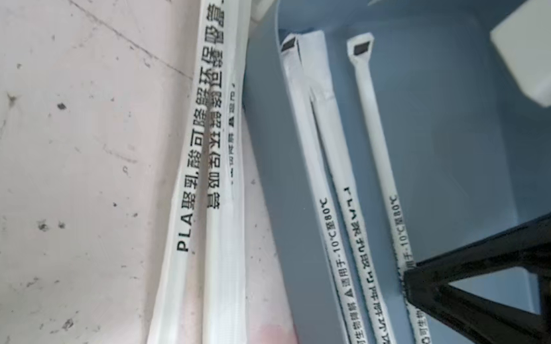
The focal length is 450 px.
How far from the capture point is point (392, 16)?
252 millimetres

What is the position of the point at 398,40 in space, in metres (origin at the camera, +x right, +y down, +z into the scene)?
(0.061, -0.061, 0.256)

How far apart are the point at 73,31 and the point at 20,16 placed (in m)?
0.018

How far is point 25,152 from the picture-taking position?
0.152m

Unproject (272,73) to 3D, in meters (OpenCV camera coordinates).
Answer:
(-0.003, -0.035, 0.182)

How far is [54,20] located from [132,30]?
2.9cm

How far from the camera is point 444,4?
0.875 feet

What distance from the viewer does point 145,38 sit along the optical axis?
0.602ft

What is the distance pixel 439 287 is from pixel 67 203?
0.169m

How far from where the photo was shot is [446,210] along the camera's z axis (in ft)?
0.844

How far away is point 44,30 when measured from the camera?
0.163 m

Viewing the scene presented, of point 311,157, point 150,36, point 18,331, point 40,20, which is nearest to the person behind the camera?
point 18,331

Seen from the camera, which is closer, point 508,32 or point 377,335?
point 508,32

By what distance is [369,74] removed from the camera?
234 mm

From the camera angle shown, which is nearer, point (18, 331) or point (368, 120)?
point (18, 331)

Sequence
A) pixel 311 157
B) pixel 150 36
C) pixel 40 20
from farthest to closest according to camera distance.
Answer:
pixel 311 157 > pixel 150 36 > pixel 40 20

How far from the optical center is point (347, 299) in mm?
211

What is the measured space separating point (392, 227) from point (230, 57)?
0.112 meters

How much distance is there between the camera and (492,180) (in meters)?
0.281

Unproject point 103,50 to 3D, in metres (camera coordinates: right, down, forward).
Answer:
(-0.067, -0.043, 0.174)

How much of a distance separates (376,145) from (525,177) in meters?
0.113

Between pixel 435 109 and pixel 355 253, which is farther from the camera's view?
pixel 435 109

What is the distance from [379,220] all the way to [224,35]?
11.2 cm
